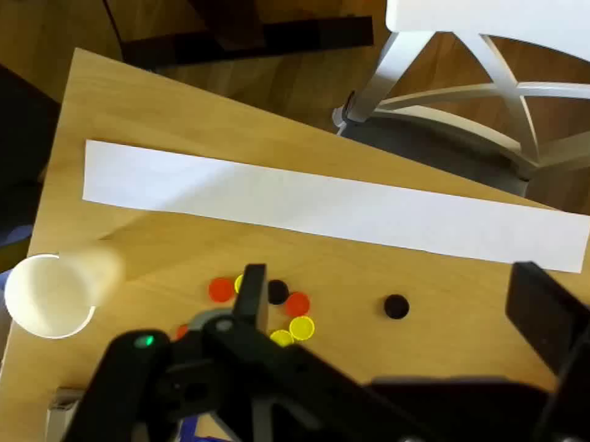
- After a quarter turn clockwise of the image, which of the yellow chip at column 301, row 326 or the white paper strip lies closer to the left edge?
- the yellow chip
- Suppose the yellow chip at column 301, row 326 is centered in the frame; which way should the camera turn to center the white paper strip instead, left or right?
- left
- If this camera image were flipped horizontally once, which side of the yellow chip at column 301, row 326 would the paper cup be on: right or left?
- right
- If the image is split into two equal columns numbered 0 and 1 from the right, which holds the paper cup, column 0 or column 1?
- column 1
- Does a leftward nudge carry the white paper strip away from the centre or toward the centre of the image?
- away from the centre
